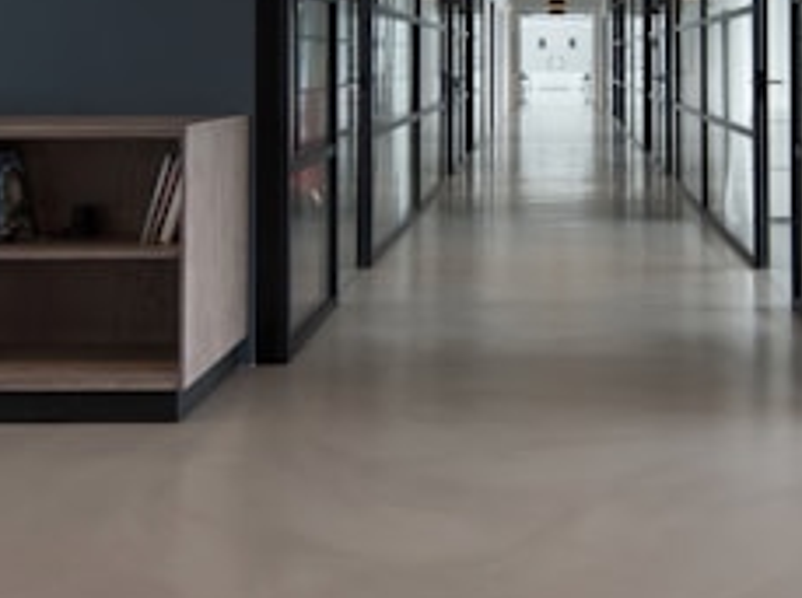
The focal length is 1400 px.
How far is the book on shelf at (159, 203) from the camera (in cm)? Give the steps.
Opposite edges: (169, 150), (160, 245)
Real size ≈ 35.2 cm
Apparent size = sqrt((169 - 160)^2 + (245 - 150)^2) = 95 px
Depth = focal length * real size / apparent size = 1400 * 35.2 / 95 = 518.7 cm
